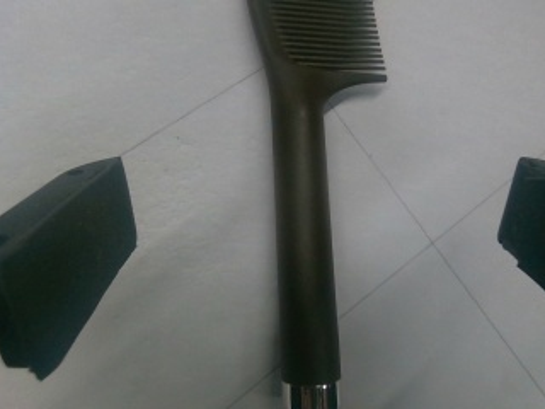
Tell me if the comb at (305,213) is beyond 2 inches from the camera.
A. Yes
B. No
A
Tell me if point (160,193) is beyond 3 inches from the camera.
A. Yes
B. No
A
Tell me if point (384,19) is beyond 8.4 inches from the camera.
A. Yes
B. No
B
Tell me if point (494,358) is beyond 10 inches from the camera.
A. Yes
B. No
B
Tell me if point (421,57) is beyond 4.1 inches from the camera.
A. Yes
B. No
A
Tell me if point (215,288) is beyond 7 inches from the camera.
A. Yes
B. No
B
